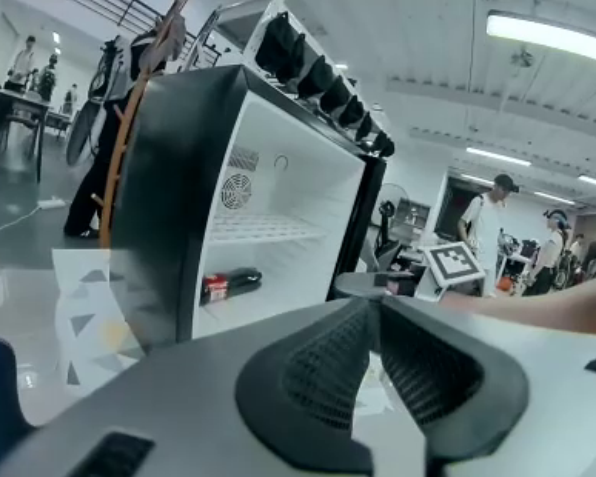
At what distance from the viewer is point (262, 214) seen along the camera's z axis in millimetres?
617

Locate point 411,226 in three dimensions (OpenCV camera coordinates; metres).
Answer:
(2.183, -0.171, 4.163)

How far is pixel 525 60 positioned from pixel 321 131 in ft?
6.202

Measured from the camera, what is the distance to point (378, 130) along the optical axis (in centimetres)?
194.6

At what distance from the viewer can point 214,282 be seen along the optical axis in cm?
52.3

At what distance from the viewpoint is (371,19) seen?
1.553 meters

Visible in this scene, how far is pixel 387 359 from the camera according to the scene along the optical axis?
0.345 ft

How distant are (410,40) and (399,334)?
2751 mm

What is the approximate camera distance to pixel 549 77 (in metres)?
1.028

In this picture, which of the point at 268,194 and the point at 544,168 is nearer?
the point at 268,194

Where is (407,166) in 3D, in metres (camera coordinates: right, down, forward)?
(1.963, -1.292, 3.778)

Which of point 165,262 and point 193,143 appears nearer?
point 193,143

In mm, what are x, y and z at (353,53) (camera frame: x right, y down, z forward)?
(546, -2259, 2238)

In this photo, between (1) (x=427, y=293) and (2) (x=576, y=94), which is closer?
(1) (x=427, y=293)

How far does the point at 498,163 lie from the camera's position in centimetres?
299.9

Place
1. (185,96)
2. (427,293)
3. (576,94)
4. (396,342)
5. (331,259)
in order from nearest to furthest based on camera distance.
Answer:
(396,342) < (427,293) < (185,96) < (331,259) < (576,94)

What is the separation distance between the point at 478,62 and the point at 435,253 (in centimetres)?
265.8

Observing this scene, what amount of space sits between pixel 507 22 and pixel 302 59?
1.334 metres

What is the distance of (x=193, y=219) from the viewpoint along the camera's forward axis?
25.8 cm

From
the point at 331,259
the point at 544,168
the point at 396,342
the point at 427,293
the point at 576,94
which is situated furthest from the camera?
the point at 544,168

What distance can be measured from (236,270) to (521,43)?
8.483ft

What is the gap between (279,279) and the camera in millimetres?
680

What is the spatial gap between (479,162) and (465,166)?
0.927 feet
